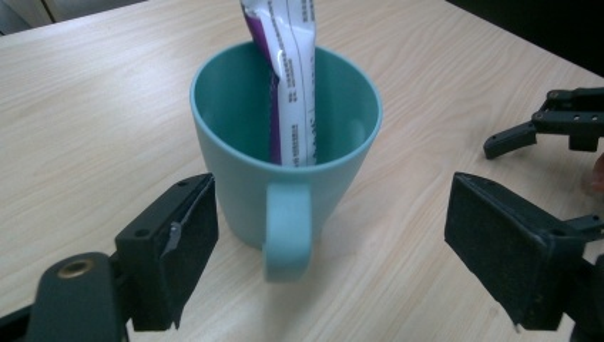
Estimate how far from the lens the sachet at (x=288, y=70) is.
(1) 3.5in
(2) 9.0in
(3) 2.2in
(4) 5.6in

4

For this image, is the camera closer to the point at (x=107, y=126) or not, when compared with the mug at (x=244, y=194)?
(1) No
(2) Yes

1

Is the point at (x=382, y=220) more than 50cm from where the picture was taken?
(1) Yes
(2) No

2

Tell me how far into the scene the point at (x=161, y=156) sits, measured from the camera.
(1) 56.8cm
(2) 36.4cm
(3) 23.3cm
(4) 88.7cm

3

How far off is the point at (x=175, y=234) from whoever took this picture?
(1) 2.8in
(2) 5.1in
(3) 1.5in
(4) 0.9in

1

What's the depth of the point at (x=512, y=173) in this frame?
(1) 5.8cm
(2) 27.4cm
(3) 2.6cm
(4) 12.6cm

2

